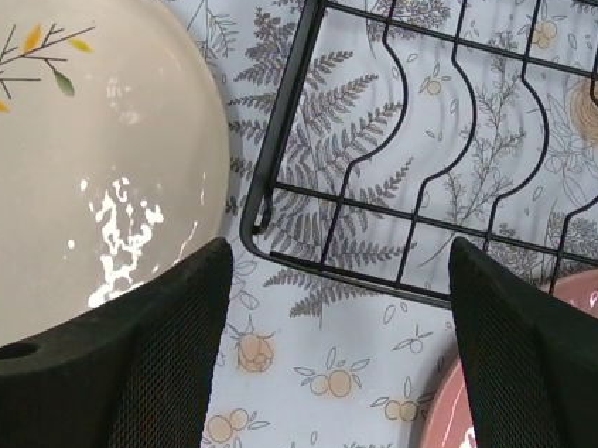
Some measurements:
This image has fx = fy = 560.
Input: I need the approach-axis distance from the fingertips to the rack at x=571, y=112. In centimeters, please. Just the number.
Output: 13.5
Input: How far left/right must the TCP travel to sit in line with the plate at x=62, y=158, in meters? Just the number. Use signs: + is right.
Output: -0.133
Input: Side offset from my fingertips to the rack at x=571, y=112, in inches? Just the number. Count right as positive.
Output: 4.8
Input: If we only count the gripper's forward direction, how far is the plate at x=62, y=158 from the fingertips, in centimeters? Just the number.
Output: 9.4
